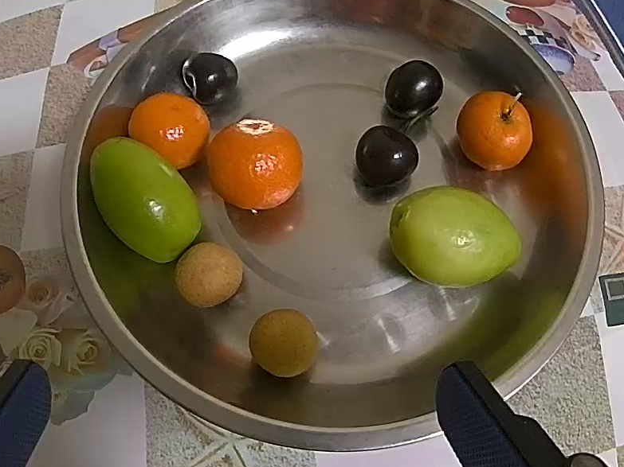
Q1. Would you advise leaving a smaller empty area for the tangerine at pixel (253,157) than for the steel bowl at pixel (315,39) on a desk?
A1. yes

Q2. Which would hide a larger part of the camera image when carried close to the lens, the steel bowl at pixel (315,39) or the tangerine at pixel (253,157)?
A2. the steel bowl

